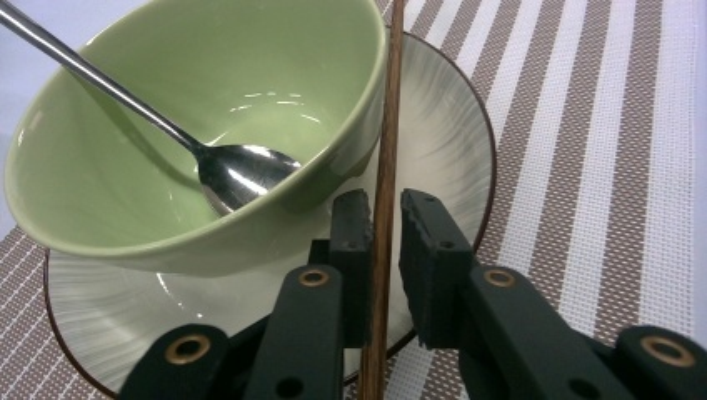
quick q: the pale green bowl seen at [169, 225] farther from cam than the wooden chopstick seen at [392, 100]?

yes

